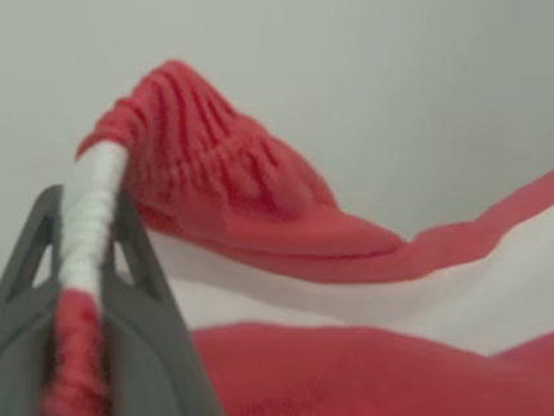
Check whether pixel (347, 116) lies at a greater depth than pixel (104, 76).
yes

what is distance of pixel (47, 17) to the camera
349 mm

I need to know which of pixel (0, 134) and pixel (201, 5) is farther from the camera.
pixel (201, 5)

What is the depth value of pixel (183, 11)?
415 mm

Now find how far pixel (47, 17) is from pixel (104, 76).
55 mm

